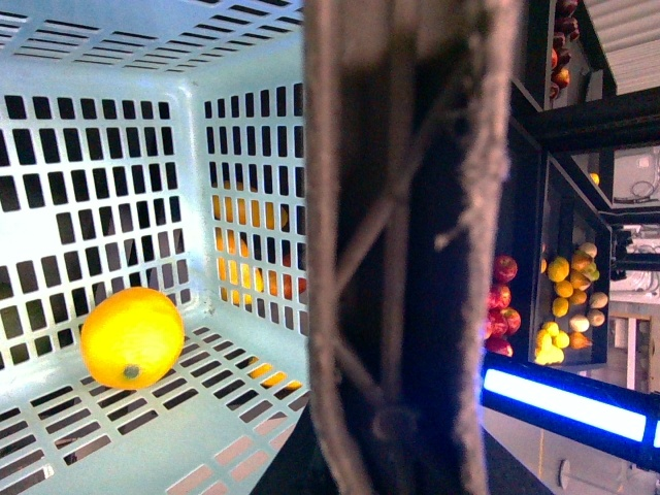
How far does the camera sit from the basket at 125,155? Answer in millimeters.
The basket at 125,155 sits about 291 mm away.

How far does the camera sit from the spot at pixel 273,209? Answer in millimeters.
The spot at pixel 273,209 sits about 295 mm away.

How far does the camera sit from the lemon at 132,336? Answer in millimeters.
The lemon at 132,336 sits about 263 mm away.

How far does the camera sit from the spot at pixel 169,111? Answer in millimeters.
The spot at pixel 169,111 sits about 311 mm away.

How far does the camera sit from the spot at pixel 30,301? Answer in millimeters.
The spot at pixel 30,301 sits about 271 mm away.

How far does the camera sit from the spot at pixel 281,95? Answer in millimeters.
The spot at pixel 281,95 sits about 267 mm away.

